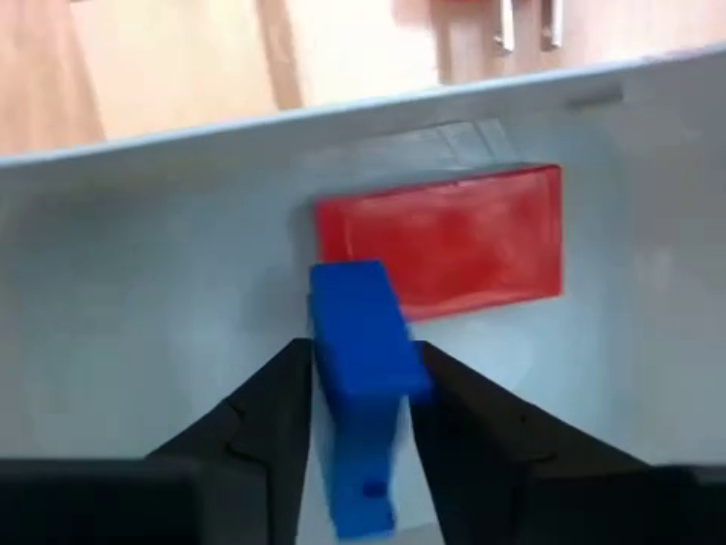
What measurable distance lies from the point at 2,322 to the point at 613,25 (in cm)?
18.1

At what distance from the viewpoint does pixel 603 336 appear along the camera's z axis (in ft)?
0.536

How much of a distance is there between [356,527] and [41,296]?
9.6 centimetres

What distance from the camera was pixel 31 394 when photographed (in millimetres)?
125

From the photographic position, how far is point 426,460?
9.4cm

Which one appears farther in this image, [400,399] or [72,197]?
[72,197]

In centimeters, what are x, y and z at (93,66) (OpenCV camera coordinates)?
(-6.4, -4.9, 11.3)

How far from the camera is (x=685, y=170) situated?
15.7cm

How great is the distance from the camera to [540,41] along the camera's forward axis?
0.138 metres

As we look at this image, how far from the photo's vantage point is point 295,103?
0.412 ft

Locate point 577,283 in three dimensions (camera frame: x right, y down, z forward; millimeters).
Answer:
(64, 3, 157)

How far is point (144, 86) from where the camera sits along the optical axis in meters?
0.116

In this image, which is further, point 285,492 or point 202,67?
point 202,67

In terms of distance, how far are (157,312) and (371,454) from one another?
0.073 metres

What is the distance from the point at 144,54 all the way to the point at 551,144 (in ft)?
0.361

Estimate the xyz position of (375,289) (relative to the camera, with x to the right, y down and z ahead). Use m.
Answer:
(0.002, 0.004, 0.107)

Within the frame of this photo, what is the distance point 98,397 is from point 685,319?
18.2 cm

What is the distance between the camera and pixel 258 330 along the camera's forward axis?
0.136 metres

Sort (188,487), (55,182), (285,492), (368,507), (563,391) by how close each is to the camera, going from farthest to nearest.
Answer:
(563,391), (55,182), (368,507), (285,492), (188,487)

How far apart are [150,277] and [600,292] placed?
132 mm

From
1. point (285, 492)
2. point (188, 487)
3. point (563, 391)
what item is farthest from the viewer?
point (563, 391)

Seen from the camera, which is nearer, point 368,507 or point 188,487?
point 188,487

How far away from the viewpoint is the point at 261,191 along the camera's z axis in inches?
5.03
